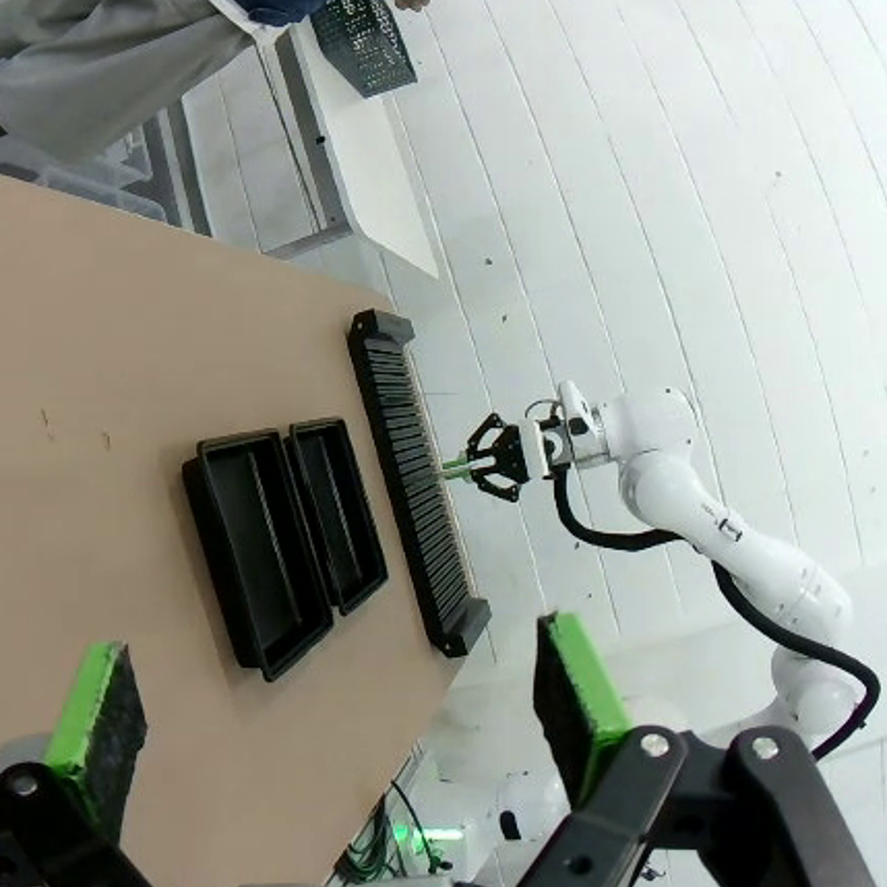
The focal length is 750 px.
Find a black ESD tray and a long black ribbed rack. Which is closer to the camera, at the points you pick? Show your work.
Black ESD tray: at (238, 480), depth ≈ 63.5 cm
Long black ribbed rack: at (453, 615), depth ≈ 100.7 cm
Depths: 63.5 < 100.7
Answer: black ESD tray
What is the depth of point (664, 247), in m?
1.887
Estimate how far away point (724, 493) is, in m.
1.847
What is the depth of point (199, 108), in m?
2.511
